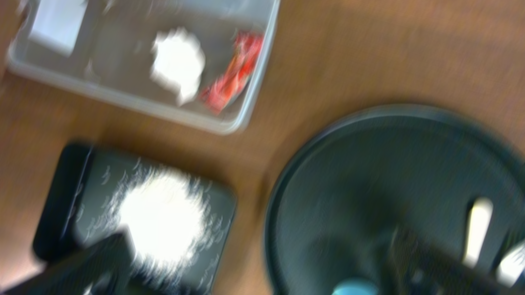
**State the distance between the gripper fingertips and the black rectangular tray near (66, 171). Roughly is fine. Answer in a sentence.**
Measured from the fingertips, the black rectangular tray near (66, 171) is 426 mm away.

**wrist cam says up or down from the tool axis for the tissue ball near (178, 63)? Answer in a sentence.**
To aim directly at the tissue ball near (178, 63), the end effector must shift, in its own camera frame, up.

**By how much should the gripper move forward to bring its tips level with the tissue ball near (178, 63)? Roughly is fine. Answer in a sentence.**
Along the gripper's pointing direction, the tissue ball near (178, 63) lies ahead of the fingertips by 331 mm.

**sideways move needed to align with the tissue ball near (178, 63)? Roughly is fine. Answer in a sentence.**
To be in line with the tissue ball near (178, 63), the fingertips should slide 125 mm left.

